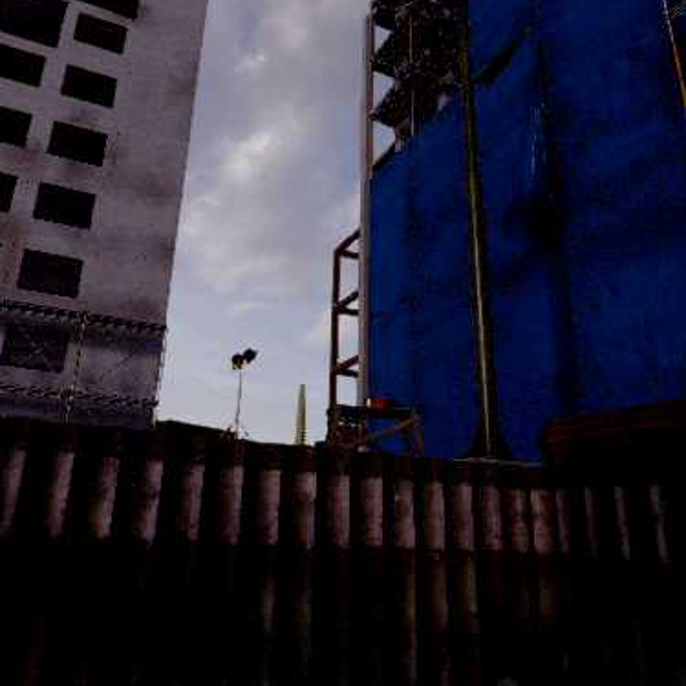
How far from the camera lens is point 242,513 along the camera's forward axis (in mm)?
7276

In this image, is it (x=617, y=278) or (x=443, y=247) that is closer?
(x=617, y=278)

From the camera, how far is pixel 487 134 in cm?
2134

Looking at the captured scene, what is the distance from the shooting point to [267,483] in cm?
752

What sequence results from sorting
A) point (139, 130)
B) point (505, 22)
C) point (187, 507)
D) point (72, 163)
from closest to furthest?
1. point (187, 507)
2. point (505, 22)
3. point (72, 163)
4. point (139, 130)

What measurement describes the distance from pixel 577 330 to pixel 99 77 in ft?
105

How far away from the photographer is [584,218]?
17100 mm

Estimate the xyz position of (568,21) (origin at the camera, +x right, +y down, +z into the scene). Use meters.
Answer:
(7.21, -10.40, 18.77)

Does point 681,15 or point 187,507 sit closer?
point 187,507

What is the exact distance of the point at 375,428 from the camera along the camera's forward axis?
26.0 m

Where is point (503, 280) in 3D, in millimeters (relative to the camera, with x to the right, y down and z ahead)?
(5331, -2127, 19831)

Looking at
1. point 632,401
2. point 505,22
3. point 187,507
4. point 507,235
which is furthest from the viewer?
point 505,22

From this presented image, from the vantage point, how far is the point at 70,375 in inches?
1128

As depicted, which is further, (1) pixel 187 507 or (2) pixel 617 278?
(2) pixel 617 278

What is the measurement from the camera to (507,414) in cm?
1882

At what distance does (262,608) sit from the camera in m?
7.11

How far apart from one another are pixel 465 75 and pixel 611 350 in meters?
8.01

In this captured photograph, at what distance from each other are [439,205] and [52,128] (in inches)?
881

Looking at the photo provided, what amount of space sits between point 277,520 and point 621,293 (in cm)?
1205

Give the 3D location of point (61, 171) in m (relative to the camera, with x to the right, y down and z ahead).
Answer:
(-15.54, -9.50, 30.85)

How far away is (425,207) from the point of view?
25023 mm

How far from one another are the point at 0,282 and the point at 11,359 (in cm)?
1057

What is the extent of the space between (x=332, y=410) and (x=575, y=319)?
9.49m
